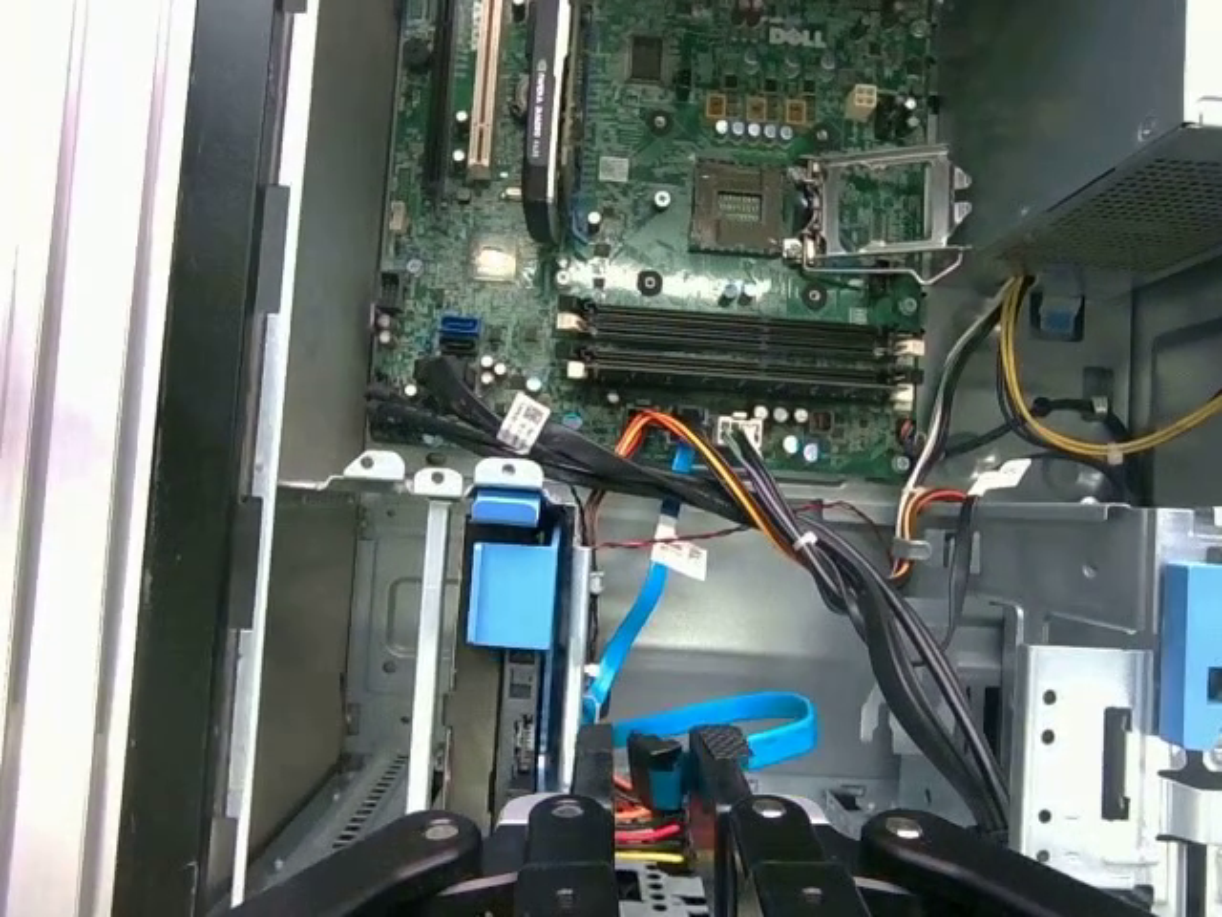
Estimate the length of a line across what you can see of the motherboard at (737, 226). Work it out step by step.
Actual size ≈ 23.7 cm
Edges: (389, 198), (925, 242)
Size in the image = √((925 − 389)² + (242 − 198)²) = 538 px
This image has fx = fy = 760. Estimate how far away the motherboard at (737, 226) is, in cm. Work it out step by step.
Depth = focal length × actual size ÷ size in the image = 760 × 23.7 ÷ 538 = 33.5 cm
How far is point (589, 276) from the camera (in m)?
0.339
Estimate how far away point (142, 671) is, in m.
0.172
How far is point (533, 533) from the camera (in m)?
0.201
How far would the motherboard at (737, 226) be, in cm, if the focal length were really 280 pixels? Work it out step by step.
Depth = focal length × actual size ÷ size in the image = 280 × 23.7 ÷ 538 = 12.3 cm
